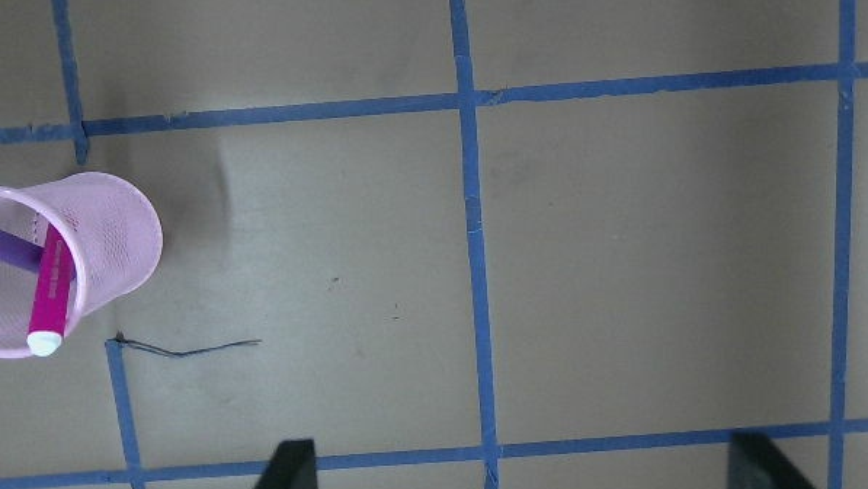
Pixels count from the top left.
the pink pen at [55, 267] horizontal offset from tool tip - 23.7 centimeters to the left
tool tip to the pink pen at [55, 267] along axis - 20.7 centimeters
